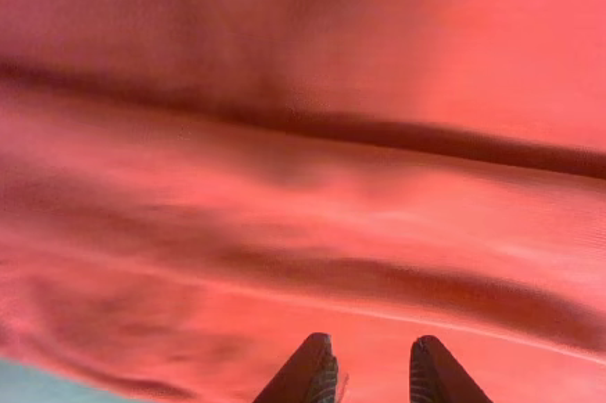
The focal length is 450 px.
What is the separation between the fingertips and the orange-red fabric @ (162, 237)?
Answer: Around 0.09 m
